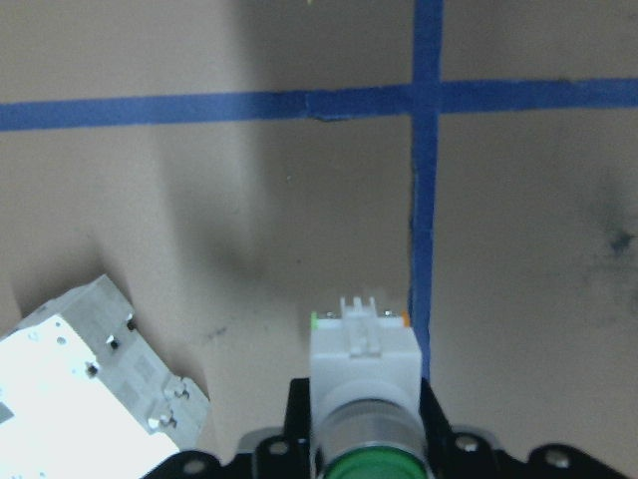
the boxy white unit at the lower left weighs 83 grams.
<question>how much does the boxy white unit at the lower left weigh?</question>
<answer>83 grams</answer>
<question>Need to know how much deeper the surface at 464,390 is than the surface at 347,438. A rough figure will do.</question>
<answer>91 millimeters</answer>
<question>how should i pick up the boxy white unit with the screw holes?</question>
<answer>grip it by its solid sides</answer>
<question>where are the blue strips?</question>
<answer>the blue strips are stuck on the tan surface.</answer>
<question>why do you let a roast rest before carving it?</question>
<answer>so it keeps its juices</answer>
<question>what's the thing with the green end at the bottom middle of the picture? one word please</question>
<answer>button</answer>
